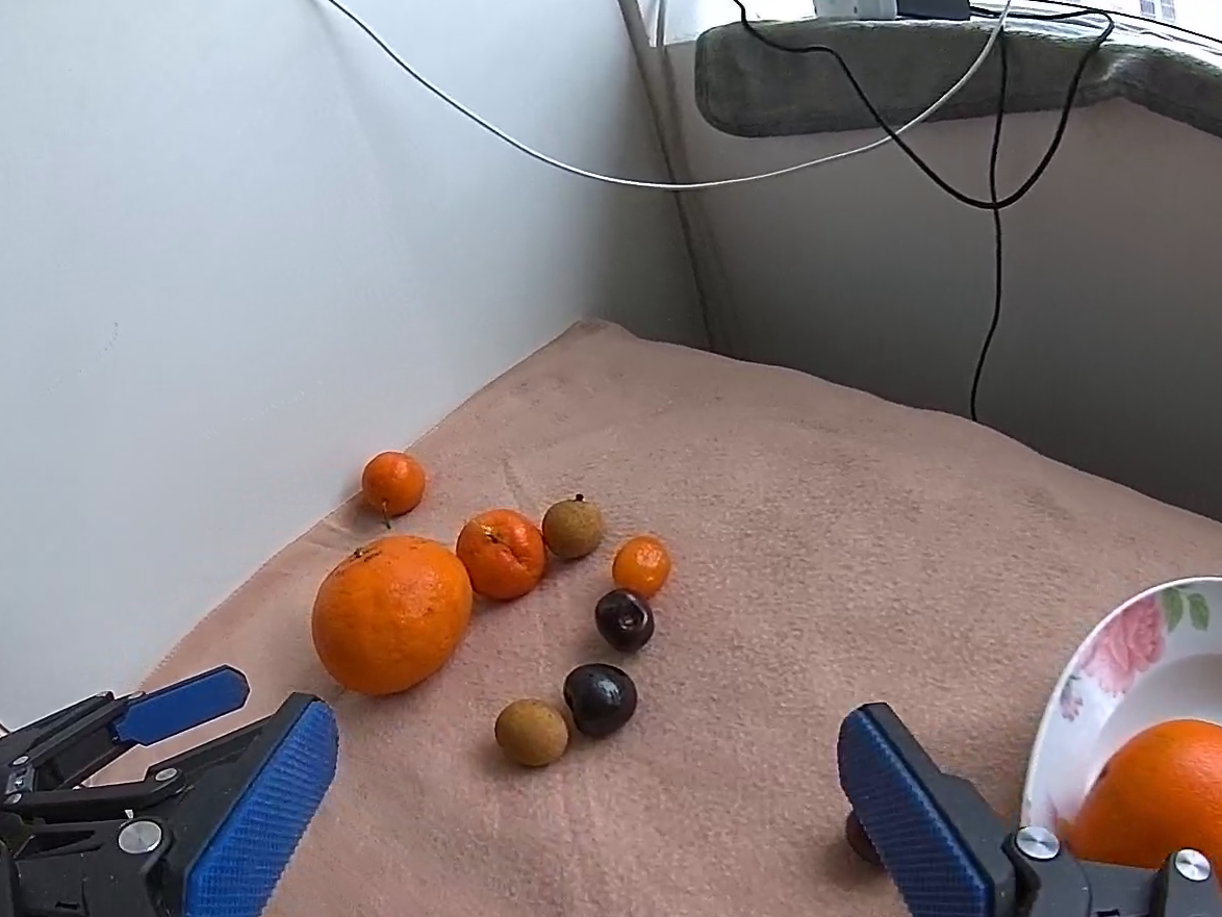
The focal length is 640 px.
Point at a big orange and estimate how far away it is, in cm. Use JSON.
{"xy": [392, 614], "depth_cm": 24.3}
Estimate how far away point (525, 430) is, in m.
0.390
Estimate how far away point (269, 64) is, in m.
0.242
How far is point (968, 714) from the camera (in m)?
0.188
